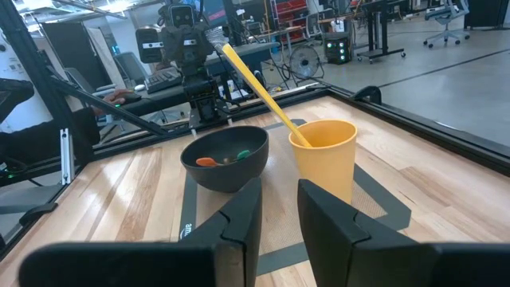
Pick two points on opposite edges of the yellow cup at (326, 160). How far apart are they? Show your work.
Actual size ≈ 6.7 cm
Edges: (295, 158), (353, 162)
Apparent size = √((353 − 295)² + (162 − 158)²) = 58 px
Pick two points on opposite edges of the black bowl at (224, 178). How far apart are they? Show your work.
Actual size ≈ 14.2 cm
Edges: (195, 179), (267, 133)
Apparent size = √((267 − 195)² + (179 − 133)²) = 85 px
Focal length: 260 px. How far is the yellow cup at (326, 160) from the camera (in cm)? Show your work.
Distance = focal length × actual size / apparent size = 260 × 6.7 / 58 = 30.0 cm
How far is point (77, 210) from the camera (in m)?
0.484
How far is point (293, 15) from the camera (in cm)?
480.6
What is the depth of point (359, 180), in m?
0.381
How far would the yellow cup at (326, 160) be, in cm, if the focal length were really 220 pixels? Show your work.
Distance = focal length × actual size / apparent size = 220 × 6.7 / 58 = 25.4 cm
